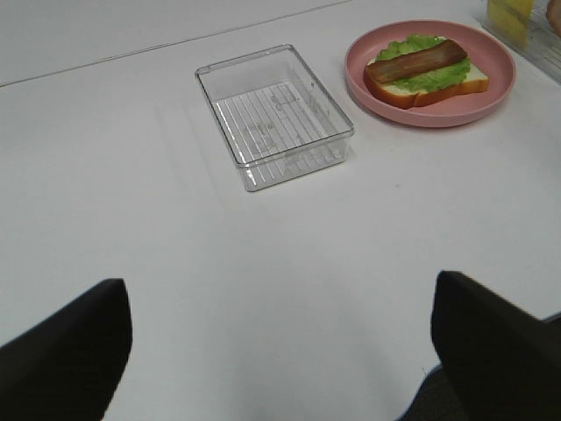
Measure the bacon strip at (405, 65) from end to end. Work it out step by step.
True size ≈ 12.7 cm
Edge pixels: (370, 76), (462, 48)
Apparent size = √((462 − 370)² + (76 − 48)²) = 96 px
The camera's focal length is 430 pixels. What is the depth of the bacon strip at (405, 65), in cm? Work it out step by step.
Distance from the camera = focal length × true size / apparent size = 430 × 12.7 / 96 = 56.9 cm
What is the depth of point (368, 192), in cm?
46.2
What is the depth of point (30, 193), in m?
0.490
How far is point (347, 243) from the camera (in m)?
0.421
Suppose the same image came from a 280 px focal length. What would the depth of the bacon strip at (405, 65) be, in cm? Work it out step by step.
Distance from the camera = focal length × true size / apparent size = 280 × 12.7 / 96 = 37.0 cm
